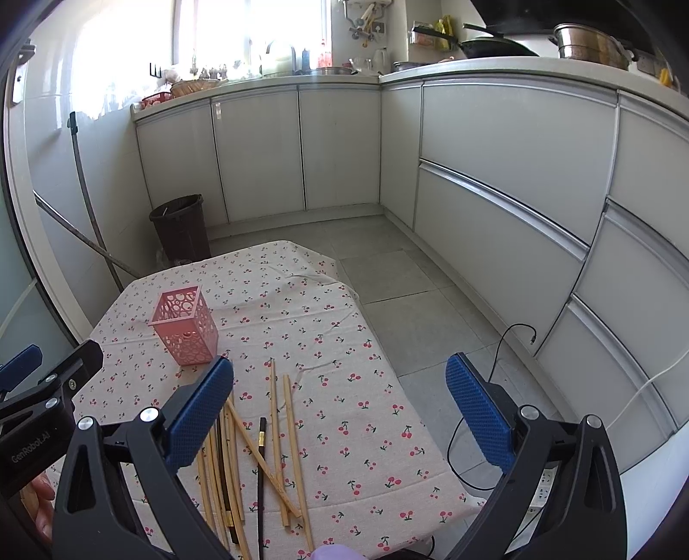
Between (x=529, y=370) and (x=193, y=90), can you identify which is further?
(x=193, y=90)

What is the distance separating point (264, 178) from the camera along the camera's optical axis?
3.809ft

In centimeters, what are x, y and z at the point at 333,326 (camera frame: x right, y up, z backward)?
(-1.0, -6.7, -42.9)

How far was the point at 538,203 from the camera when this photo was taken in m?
0.451

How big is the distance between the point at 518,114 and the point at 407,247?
2.594 ft

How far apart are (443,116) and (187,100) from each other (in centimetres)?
105.5

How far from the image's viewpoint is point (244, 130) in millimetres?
998

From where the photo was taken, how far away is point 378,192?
1355 millimetres

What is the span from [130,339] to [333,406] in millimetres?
413

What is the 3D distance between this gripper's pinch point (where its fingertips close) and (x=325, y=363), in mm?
251

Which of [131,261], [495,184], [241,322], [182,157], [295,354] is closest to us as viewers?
[295,354]

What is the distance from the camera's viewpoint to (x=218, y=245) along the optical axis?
1.234 meters

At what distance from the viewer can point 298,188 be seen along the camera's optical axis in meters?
1.238

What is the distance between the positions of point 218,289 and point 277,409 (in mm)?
300

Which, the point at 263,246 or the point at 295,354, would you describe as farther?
the point at 263,246

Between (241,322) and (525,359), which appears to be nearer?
(241,322)

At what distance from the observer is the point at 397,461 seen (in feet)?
0.806

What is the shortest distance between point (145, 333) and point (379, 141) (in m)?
1.260

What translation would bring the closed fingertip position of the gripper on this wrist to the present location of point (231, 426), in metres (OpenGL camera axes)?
(-0.137, -0.140, -0.150)

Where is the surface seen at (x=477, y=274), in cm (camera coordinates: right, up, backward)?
(42.5, 3.2, -74.2)

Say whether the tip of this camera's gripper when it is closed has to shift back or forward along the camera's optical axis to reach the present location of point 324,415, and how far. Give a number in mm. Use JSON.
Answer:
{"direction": "forward", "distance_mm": 171}

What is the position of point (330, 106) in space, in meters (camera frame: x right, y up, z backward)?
(-0.041, 0.827, -1.029)

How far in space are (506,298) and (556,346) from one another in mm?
208

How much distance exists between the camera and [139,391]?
304 millimetres

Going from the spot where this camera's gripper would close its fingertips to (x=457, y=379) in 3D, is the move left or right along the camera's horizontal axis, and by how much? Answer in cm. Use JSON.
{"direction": "right", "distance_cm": 4.9}

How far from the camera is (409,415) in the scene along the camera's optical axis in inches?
11.57

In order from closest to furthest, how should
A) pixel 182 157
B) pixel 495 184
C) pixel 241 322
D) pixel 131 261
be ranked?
pixel 241 322
pixel 495 184
pixel 131 261
pixel 182 157
